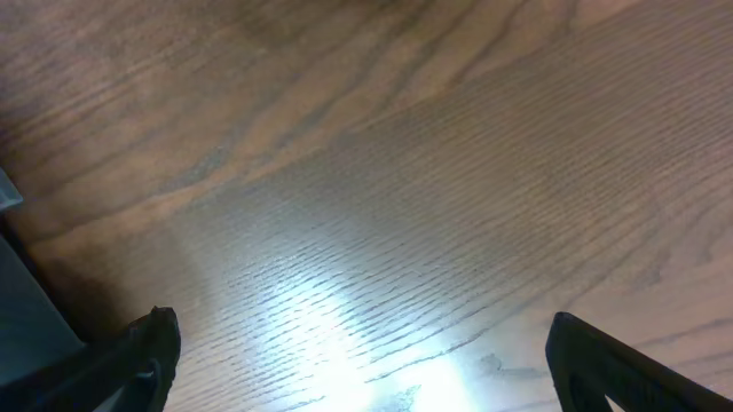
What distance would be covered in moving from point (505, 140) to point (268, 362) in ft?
0.714

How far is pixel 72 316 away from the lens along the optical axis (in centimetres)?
24.8

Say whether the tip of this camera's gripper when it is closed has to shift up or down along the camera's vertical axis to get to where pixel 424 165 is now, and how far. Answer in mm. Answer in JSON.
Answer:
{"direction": "up", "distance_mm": 59}

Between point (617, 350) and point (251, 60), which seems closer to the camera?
point (617, 350)

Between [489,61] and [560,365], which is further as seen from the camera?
[489,61]

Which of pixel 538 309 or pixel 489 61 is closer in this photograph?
pixel 489 61

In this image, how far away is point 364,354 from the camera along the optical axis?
0.259 metres

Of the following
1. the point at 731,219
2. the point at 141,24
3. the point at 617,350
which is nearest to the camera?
the point at 617,350

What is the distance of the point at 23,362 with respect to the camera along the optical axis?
203 millimetres

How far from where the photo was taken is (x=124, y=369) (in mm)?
75

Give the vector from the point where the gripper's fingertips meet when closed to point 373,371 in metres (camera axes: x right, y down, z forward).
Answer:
(0.008, 0.083, 0.167)

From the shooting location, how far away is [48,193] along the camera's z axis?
23.1 centimetres

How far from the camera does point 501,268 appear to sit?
24.9cm

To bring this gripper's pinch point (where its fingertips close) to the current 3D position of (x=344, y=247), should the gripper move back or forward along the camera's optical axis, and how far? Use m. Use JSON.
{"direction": "forward", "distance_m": 0.148}

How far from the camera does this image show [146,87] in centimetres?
22.0

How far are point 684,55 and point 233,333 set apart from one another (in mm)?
337

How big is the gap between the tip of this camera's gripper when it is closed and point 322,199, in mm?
148

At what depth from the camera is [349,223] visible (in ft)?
0.786

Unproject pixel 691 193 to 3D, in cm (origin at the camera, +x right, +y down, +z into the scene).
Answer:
(21.5, -0.7, 24.1)

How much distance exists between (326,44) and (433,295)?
17.4cm

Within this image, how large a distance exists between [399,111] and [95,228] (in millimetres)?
207

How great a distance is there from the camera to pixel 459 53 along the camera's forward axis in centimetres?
22.0

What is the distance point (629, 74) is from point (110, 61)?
1.021 ft

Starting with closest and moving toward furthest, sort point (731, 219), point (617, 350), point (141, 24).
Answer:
point (617, 350), point (141, 24), point (731, 219)

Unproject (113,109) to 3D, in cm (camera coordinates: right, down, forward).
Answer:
(-15.0, -5.7, 22.2)

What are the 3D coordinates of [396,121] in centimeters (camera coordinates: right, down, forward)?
(2.1, -5.0, 22.7)

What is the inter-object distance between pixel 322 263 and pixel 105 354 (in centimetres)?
17.6
